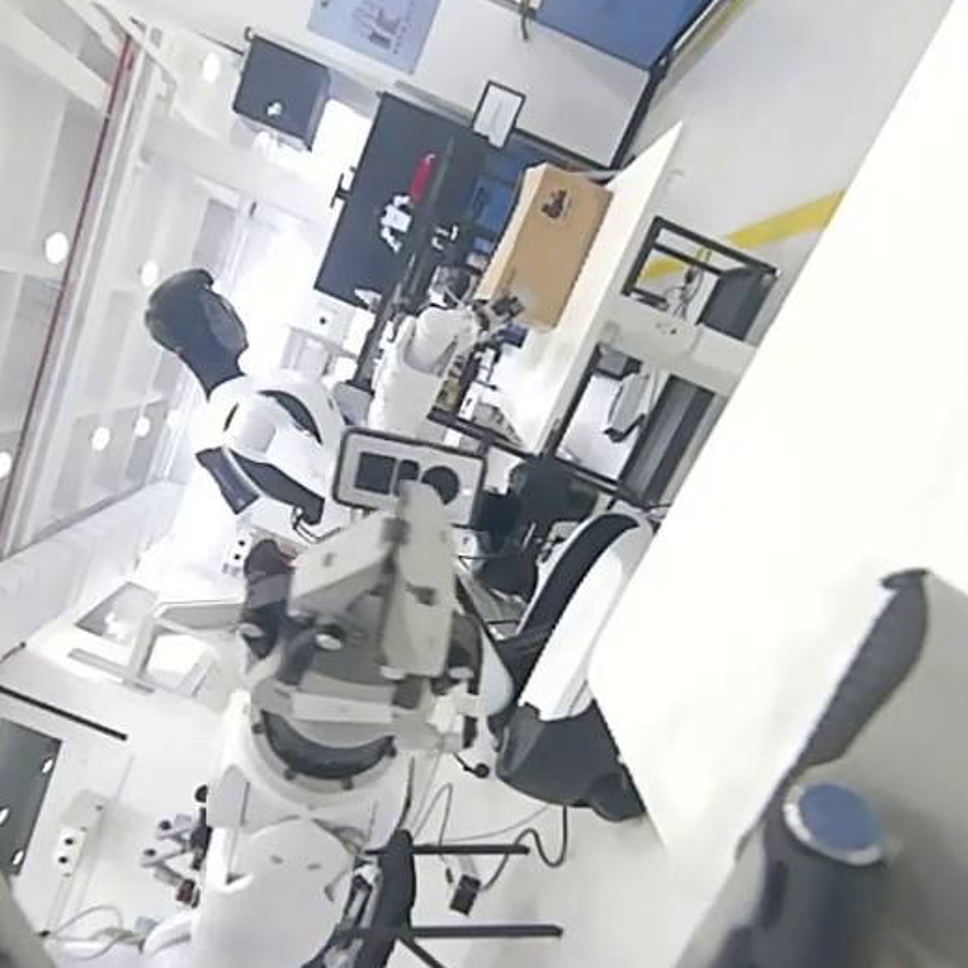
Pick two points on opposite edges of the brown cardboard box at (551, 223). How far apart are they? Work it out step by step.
Real size ≈ 31.8 cm
Edge pixels: (520, 300), (573, 172)
Apparent size = sqrt((573 - 520)^2 + (300 - 172)^2) = 139 px
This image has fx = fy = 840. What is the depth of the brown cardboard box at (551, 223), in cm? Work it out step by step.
Distance from the camera = focal length * real size / apparent size = 840 * 31.8 / 139 = 192.2 cm
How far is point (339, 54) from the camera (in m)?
4.451
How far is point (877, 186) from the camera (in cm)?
50.7
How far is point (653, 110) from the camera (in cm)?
499.2
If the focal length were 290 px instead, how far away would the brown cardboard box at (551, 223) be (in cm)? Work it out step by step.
Distance from the camera = focal length * real size / apparent size = 290 * 31.8 / 139 = 66.3 cm
